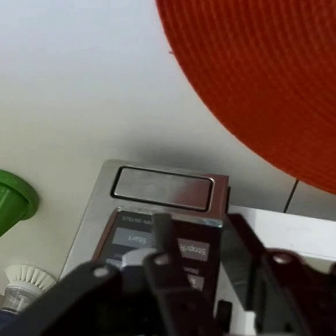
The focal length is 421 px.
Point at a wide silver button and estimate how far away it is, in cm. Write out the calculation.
Position in the image: (161, 188)
Edge pixels: (116, 181), (210, 195)
Apparent size = √((210 - 116)² + (195 - 181)²) = 95 px
Physical size ≈ 6.4 cm
Depth = focal length · physical size / apparent size = 421 · 6.4 / 95 = 28.4 cm
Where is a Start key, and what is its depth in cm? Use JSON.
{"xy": [131, 238], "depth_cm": 25.8}
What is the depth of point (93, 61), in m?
0.270
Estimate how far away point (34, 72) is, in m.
0.291
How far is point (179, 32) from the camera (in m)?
0.237
